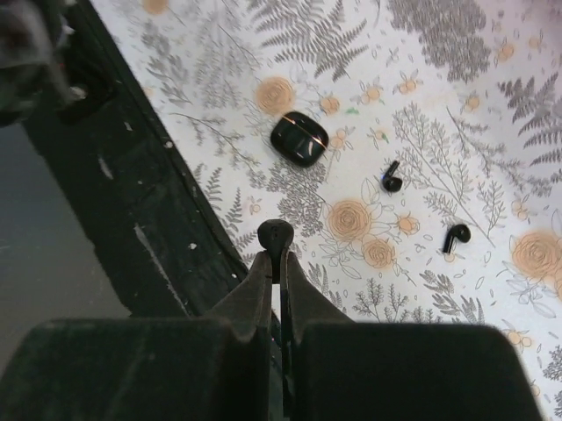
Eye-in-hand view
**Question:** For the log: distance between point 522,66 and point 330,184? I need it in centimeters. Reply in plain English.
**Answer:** In the real scene, point 522,66 and point 330,184 are separated by 21.3 cm, point to point.

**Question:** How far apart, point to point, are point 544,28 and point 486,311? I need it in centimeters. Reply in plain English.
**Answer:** Straight-line distance, point 544,28 to point 486,311: 27.3 cm.

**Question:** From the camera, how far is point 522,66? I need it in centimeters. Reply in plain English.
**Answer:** The photo places point 522,66 at a depth of 32.4 cm.

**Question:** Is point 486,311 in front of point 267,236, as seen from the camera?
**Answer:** No.

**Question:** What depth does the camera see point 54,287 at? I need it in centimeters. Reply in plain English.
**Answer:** The depth of point 54,287 is 36.6 cm.

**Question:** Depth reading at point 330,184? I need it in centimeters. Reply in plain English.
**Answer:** The z-distance from the camera to point 330,184 is 33.7 cm.

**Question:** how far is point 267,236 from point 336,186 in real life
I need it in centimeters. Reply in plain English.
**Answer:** The straight-line distance between point 336,186 and point 267,236 is 20.7 cm.

